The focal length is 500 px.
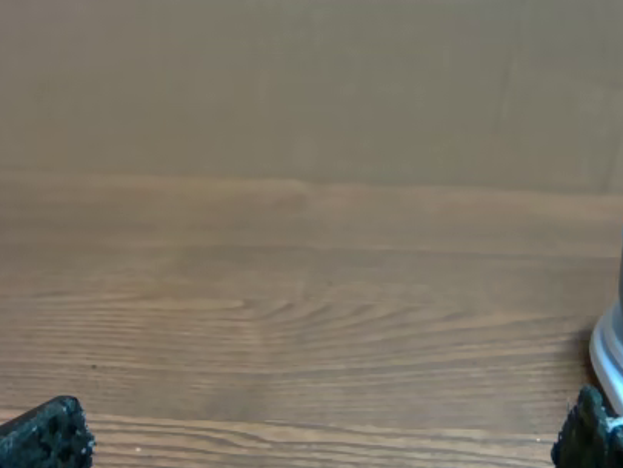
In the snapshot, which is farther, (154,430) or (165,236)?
(165,236)

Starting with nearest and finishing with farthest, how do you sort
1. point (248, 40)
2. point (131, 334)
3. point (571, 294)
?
point (131, 334)
point (571, 294)
point (248, 40)

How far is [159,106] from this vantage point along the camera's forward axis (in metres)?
0.598

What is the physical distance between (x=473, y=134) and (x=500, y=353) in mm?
314

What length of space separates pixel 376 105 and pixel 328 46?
83mm

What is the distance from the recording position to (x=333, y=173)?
0.619 meters

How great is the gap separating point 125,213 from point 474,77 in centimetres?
40.8

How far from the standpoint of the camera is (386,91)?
0.568 metres

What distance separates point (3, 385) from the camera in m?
0.326

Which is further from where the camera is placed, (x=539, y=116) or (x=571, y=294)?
(x=539, y=116)

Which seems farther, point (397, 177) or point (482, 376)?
point (397, 177)

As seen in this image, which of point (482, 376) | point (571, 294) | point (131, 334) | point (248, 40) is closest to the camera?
point (482, 376)

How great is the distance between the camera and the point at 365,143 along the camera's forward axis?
0.598 metres

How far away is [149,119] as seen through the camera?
0.606 meters

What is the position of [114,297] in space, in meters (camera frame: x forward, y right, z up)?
(0.410, -0.159, -0.052)

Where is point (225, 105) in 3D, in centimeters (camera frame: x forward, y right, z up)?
(59.1, -10.0, 14.9)

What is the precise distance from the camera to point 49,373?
33.5 cm

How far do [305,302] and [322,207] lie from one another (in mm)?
174

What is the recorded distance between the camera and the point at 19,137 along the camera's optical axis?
0.632 meters

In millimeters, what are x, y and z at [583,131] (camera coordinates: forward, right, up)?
(568, 317, 119)

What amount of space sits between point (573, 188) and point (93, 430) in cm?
57.0

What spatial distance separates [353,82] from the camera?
566mm

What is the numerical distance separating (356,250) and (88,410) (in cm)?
26.1
